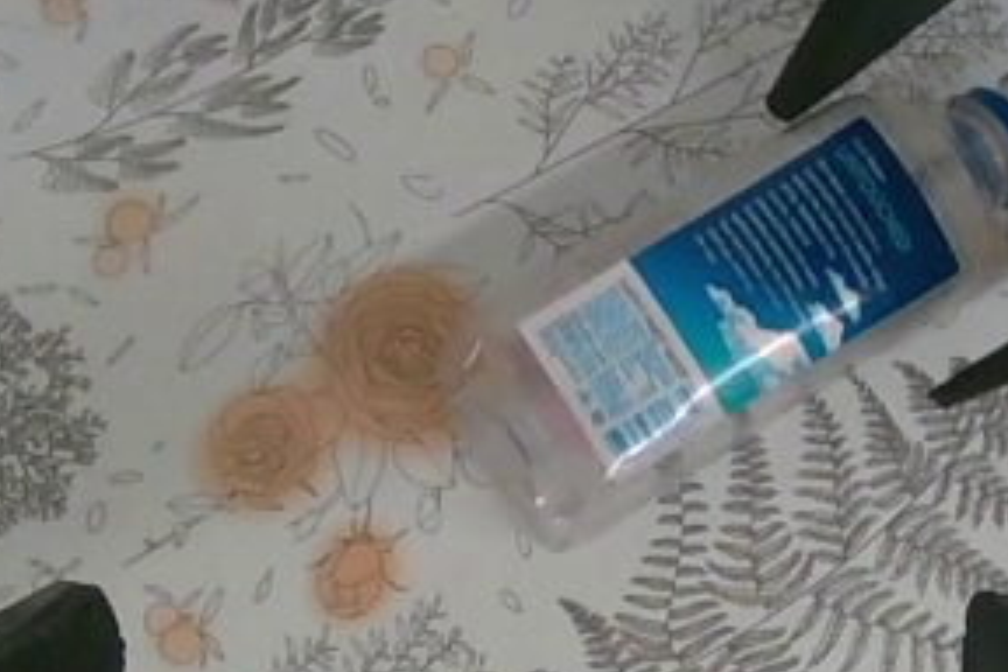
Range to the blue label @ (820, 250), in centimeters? 29.6 centimeters
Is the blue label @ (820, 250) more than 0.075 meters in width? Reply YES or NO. NO
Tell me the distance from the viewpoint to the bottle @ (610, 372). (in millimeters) 293 millimeters
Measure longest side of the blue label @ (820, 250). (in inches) 2.4 inches
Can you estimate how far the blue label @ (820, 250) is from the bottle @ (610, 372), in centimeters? 5.3 centimeters
